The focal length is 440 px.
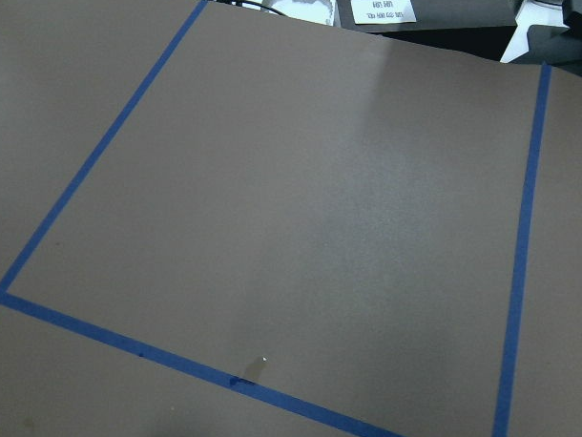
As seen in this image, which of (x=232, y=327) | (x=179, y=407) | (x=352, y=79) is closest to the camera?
(x=179, y=407)

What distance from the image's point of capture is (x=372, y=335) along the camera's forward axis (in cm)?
34.0

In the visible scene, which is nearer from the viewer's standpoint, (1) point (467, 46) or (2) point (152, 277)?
(2) point (152, 277)

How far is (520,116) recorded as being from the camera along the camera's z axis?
0.438 m

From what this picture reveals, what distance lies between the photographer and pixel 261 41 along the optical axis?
1.618 feet

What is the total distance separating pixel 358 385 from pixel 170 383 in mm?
138

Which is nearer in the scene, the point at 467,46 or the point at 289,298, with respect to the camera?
the point at 289,298

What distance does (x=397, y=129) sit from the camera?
433 mm

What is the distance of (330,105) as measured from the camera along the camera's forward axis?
44.8cm

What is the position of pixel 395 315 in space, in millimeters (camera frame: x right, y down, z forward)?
(82, 76, 347)

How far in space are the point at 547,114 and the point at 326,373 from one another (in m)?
0.337

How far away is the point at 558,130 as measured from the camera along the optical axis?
0.429 metres

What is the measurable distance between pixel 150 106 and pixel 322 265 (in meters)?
0.245

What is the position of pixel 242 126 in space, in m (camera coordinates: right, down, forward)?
(-0.048, -0.091, 0.437)

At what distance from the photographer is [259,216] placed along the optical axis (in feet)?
1.277

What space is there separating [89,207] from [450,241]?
1.049 ft

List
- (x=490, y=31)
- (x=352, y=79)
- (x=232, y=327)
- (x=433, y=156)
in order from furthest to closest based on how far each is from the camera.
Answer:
(x=490, y=31) → (x=352, y=79) → (x=433, y=156) → (x=232, y=327)

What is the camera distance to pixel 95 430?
311 mm

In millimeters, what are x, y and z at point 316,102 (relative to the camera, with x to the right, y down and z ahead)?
(26, -119, 450)

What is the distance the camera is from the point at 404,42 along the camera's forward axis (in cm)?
48.9

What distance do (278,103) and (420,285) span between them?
0.750ft

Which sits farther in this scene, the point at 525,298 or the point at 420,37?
the point at 420,37
